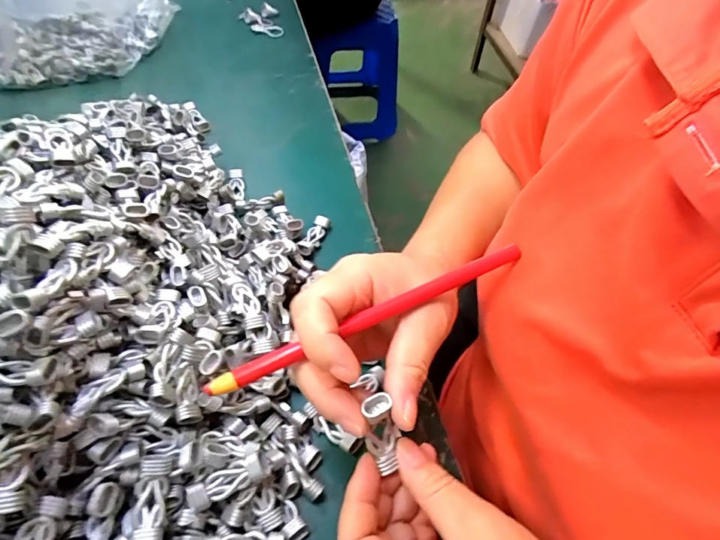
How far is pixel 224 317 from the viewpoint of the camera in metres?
0.30

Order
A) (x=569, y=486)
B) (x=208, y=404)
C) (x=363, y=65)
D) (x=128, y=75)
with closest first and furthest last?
(x=569, y=486), (x=208, y=404), (x=128, y=75), (x=363, y=65)

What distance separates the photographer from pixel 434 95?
159.3 centimetres

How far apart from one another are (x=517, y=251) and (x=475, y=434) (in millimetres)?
163

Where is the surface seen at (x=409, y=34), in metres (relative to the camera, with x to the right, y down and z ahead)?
(0.205, -0.973, 1.792)

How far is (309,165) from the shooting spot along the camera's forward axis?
462 mm

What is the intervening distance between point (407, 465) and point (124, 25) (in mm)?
593

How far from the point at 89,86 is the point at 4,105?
0.306ft

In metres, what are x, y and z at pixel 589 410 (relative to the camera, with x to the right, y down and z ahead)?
(0.103, 0.063, 0.194)

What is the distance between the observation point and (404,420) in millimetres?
197

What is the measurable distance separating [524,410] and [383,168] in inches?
55.32

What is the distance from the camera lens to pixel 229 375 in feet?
0.63

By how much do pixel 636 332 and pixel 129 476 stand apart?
0.859 ft

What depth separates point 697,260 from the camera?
0.16 metres

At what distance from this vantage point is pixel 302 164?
1.528 feet

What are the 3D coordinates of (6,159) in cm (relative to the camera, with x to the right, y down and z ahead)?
(-22.0, -6.9, 27.0)

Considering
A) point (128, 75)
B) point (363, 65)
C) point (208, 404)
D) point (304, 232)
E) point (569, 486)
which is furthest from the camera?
point (363, 65)

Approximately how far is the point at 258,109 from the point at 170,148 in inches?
7.29

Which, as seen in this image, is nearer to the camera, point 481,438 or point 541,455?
point 541,455

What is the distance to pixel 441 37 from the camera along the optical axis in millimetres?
1809

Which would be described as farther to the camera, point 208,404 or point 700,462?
point 208,404

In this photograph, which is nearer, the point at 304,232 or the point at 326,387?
the point at 326,387

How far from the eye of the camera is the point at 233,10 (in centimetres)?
62.7
